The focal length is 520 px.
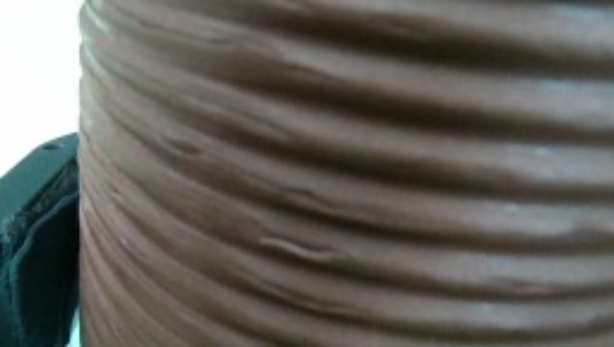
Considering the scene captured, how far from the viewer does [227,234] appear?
49mm

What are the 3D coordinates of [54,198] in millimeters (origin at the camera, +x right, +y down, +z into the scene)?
(-37, 4, 74)

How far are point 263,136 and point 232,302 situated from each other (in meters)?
0.02

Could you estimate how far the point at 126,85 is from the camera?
0.05m

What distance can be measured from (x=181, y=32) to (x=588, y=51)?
3.4cm

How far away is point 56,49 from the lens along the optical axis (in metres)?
0.18

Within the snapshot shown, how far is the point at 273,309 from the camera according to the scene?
0.163 ft

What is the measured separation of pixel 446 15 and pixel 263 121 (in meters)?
0.02

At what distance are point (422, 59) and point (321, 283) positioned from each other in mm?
21

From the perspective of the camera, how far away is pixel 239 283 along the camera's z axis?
0.164 ft

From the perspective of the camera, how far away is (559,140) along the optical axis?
44 millimetres

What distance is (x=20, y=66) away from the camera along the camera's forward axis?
176mm

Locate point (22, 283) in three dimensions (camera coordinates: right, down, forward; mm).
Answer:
(-37, 14, 67)

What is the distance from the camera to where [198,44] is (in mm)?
45

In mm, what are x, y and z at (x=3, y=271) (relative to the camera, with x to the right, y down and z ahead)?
(-38, 12, 64)

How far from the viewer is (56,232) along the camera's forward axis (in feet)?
0.24

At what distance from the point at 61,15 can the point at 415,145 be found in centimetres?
17.9
